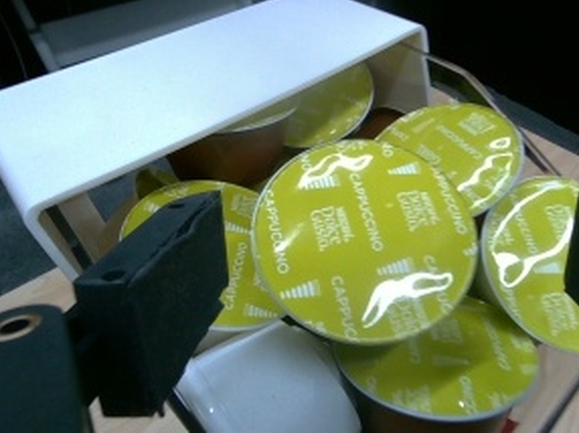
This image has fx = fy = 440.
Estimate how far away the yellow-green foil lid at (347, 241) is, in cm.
10.3
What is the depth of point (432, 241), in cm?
10.2
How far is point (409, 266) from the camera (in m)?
0.10
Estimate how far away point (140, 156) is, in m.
0.11
